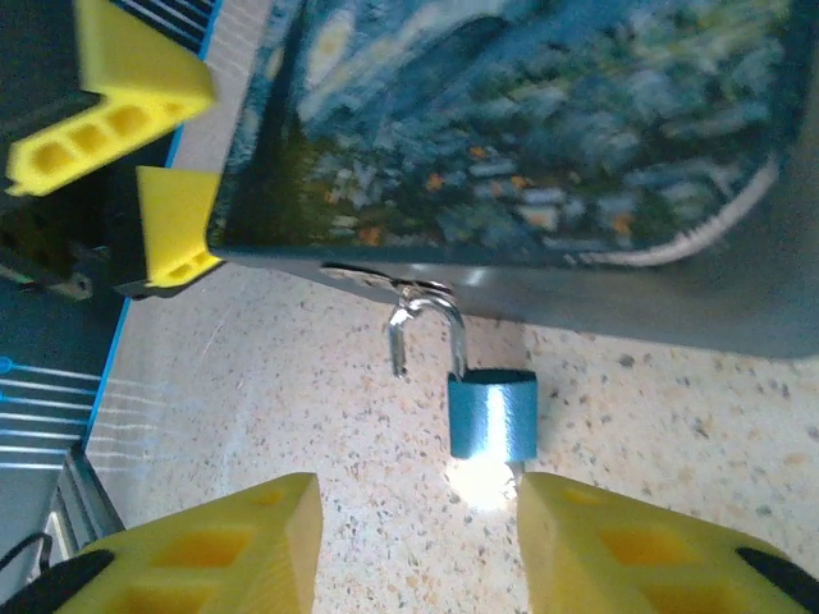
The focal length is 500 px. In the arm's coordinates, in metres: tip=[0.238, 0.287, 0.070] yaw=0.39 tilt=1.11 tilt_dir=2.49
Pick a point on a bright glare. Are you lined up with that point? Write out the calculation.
Bright glare: pixel (480, 484)
Spot straight below the gripper: (583, 507)
Error right in the image ≈ -0.035 m
Error up in the image ≈ 0.008 m
Image right, in the arm's axes = (cos(yaw), sin(yaw)) = (cos(0.39), sin(0.39)) = (0.925, 0.380)
Image up, in the arm's axes = (-sin(yaw), cos(yaw)) = (-0.380, 0.925)
Move = error right × image right + error up × image up = -0.035 × (0.925, 0.380) + 0.008 × (-0.380, 0.925) = (-0.035, -0.006) m
Goal = tip + move = (0.238, 0.287) + (-0.035, -0.006) = (0.203, 0.281) m
Distance to move = √((-0.035)² + (-0.006)²) = 0.036 m
Lined up (within 0.02 m)? 0.036 ≥ 0.02, so no
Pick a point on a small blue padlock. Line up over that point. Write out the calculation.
Small blue padlock: pixel (493, 415)
Spot straight below the gripper: (583, 507)
Error right in the image ≈ -0.011 m
Error up in the image ≈ 0.023 m
Image right, in the arm's axes = (cos(yaw), sin(yaw)) = (cos(0.39), sin(0.39)) = (0.925, 0.380)
Image up, in the arm's axes = (-sin(yaw), cos(yaw)) = (-0.380, 0.925)
Move = error right × image right + error up × image up = -0.011 × (0.925, 0.380) + 0.023 × (-0.380, 0.925) = (-0.019, 0.017) m
Goal = tip + move = (0.238, 0.287) + (-0.019, 0.017) = (0.219, 0.304) m
Distance to move = √((-0.019)² + 0.017²) = 0.025 m
Lined up before the move (within 0.02 m)? 0.025 ≥ 0.02, so no
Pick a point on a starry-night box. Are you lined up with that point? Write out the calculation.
Starry-night box: pixel (512, 115)
Spot straight below the gripper: (583, 507)
Error right in the image ≈ 0.039 m (as if seen from straight overhead; perspective puts the point's pixel left of the landing spot)
Error up in the image ≈ 0.054 m
Image right, in the arm's axes = (cos(yaw), sin(yaw)) = (cos(0.39), sin(0.39)) = (0.925, 0.380)
Image up, in the arm's axes = (-sin(yaw), cos(yaw)) = (-0.380, 0.925)
Move = error right × image right + error up × image up = 0.039 × (0.925, 0.380) + 0.054 × (-0.380, 0.925) = (0.016, 0.065) m
Goal = tip + move = (0.238, 0.287) + (0.016, 0.065) = (0.254, 0.352) m
Distance to move = √(0.016² + 0.065²) = 0.067 m
Lined up (within 0.02 m)? 0.067 ≥ 0.02, so no
